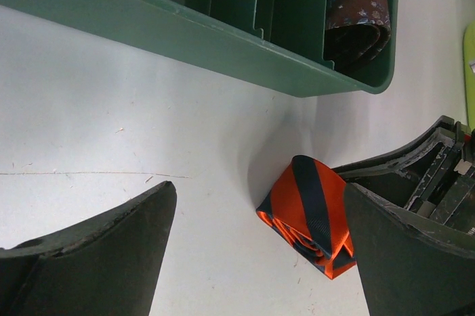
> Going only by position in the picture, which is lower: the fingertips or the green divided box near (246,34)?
the fingertips
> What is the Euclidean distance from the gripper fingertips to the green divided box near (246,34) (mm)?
80
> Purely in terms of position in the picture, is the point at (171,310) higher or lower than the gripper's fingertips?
lower
